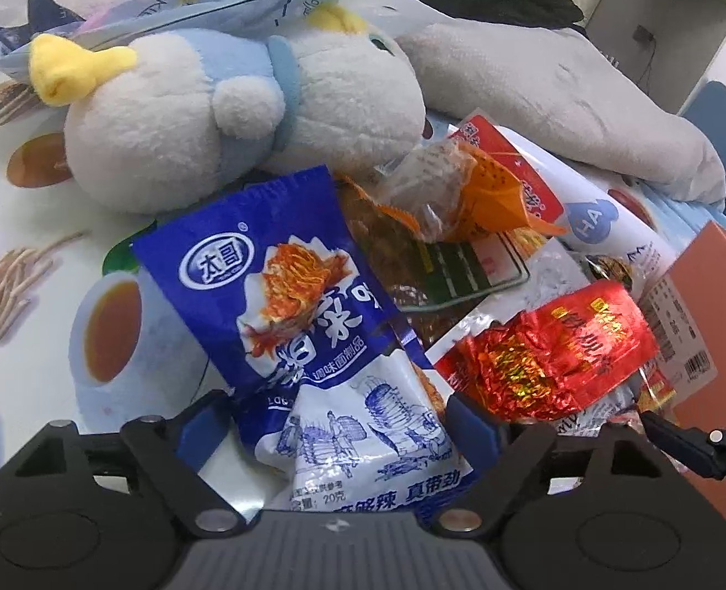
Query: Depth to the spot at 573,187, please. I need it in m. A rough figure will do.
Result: By my estimate, the spot at 573,187 is 0.29 m from the camera.
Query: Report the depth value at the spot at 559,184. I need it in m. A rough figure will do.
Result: From the lens, the spot at 559,184 is about 0.29 m away.
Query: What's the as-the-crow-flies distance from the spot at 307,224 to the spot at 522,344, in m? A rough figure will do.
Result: The distance separating the spot at 307,224 and the spot at 522,344 is roughly 0.11 m.
